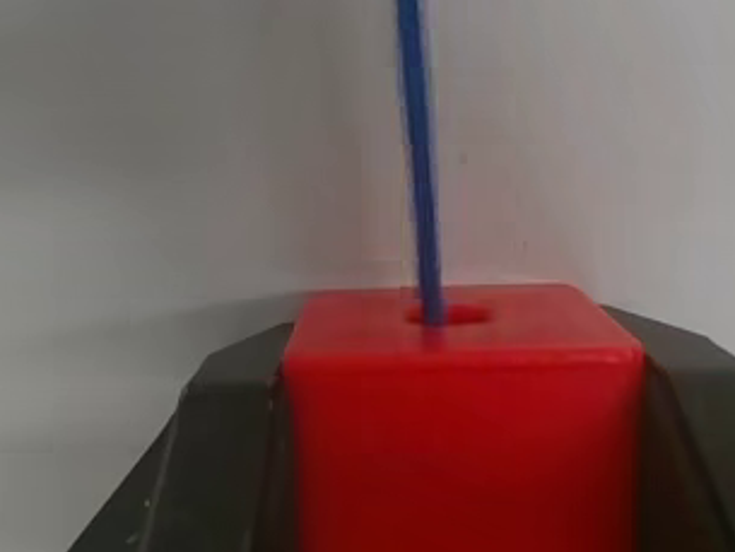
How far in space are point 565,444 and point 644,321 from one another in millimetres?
18

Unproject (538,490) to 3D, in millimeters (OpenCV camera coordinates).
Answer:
(14, 17, 76)

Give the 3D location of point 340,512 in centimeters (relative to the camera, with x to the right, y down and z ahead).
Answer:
(-0.2, 1.9, 7.7)

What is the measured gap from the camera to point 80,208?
102mm

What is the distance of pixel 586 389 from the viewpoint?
0.245 ft

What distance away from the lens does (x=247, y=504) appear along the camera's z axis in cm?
6.4

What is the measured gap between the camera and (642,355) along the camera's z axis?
76 millimetres

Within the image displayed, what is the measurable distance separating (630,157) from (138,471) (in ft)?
0.187

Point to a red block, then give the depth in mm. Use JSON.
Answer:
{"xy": [463, 476], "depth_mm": 76}

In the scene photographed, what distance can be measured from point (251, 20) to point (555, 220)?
0.037 m

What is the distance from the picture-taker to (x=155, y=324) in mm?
104

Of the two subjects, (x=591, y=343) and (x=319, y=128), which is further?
(x=319, y=128)

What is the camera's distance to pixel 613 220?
3.85 inches

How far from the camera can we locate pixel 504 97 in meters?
0.095

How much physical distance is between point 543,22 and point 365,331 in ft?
0.117

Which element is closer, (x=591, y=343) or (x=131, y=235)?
(x=591, y=343)

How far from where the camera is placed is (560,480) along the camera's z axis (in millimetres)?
76

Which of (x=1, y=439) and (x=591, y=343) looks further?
(x=1, y=439)
